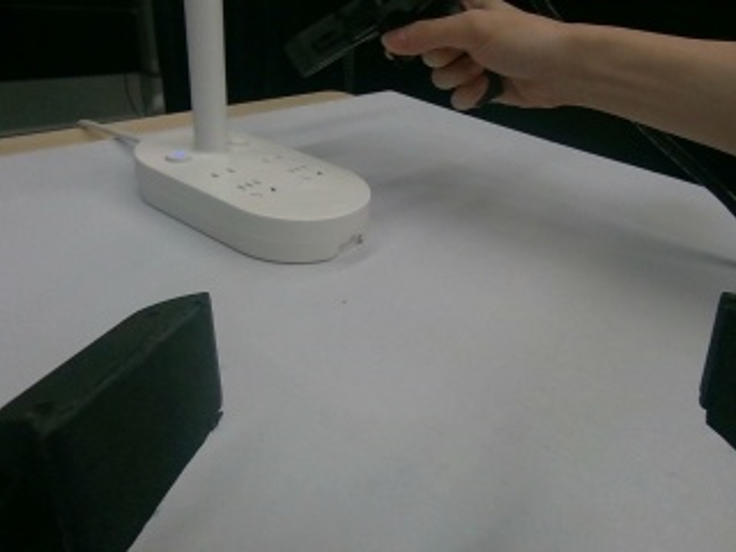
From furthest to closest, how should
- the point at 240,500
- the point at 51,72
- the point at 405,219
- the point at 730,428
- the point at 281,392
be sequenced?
the point at 51,72 → the point at 405,219 → the point at 281,392 → the point at 240,500 → the point at 730,428

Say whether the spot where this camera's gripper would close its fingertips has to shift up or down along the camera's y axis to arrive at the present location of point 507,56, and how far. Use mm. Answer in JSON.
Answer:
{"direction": "up", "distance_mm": 157}

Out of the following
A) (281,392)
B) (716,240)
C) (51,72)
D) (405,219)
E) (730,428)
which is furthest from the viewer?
(51,72)

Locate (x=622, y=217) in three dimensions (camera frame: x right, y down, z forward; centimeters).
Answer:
(22.7, -5.2, 42.4)

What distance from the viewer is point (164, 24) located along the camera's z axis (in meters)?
1.35

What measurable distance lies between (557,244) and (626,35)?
147 millimetres

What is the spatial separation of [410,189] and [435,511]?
0.29 metres

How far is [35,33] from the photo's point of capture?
115.7 centimetres

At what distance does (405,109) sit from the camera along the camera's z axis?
65.2cm

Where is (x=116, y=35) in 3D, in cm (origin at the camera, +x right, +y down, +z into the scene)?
(-62.2, -59.9, 129.0)

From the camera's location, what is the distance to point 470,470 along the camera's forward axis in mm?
189

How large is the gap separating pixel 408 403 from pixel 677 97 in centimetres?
26.3

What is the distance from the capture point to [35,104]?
4.000ft

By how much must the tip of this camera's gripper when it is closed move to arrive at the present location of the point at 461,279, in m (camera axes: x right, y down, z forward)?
(0.038, -0.004, 0.197)

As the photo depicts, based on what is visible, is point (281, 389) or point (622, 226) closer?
point (281, 389)

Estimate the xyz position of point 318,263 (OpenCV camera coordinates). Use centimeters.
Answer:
(-2.9, -0.8, 30.6)

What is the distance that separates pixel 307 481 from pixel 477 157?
0.41 meters

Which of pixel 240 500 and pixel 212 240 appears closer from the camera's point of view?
pixel 240 500

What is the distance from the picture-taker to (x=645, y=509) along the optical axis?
0.18 metres

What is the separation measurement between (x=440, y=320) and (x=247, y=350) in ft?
0.33

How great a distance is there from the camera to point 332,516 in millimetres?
169

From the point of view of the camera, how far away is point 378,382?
225mm

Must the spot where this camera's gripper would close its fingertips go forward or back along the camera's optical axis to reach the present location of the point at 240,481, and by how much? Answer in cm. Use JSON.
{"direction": "forward", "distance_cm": 6.7}

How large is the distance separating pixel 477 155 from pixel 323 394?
38.3 centimetres

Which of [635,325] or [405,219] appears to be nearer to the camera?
[635,325]

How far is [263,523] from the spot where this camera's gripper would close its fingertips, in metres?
0.11

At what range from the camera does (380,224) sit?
0.36 m
